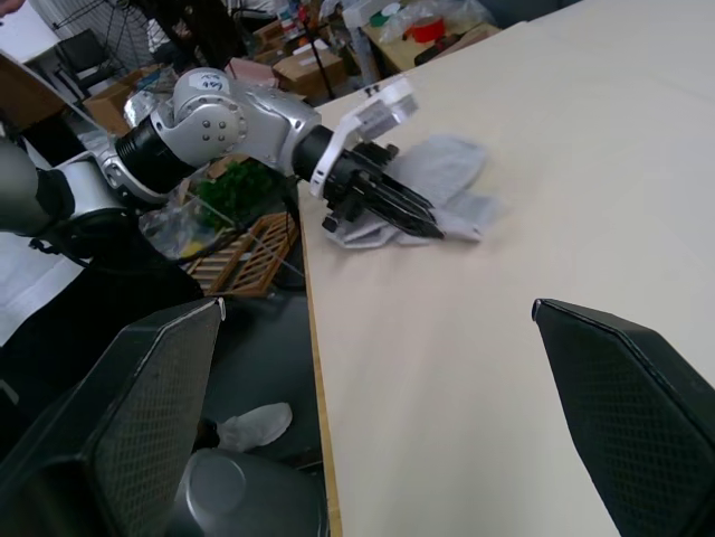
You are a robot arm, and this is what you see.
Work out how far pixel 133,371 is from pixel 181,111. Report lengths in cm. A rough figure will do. 32 cm
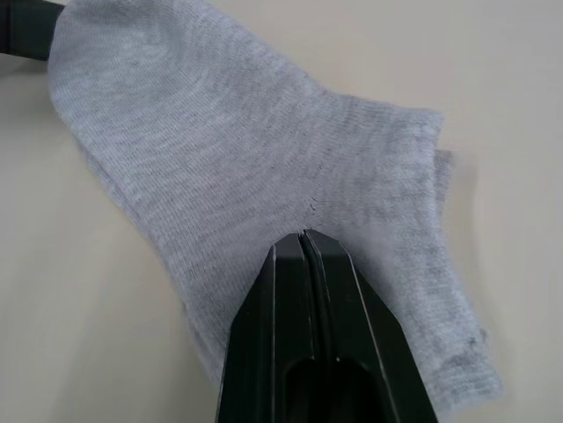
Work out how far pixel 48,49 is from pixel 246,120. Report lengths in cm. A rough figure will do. 9 cm
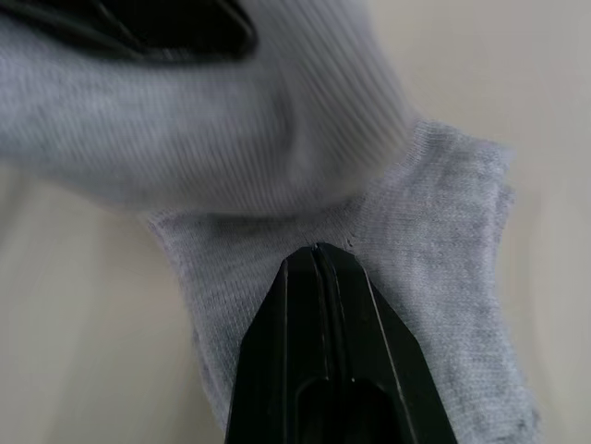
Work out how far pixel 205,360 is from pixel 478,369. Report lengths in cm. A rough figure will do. 6 cm
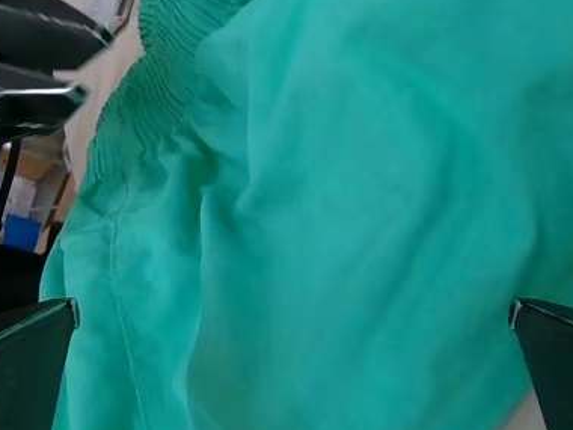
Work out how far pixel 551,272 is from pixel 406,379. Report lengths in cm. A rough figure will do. 3 cm
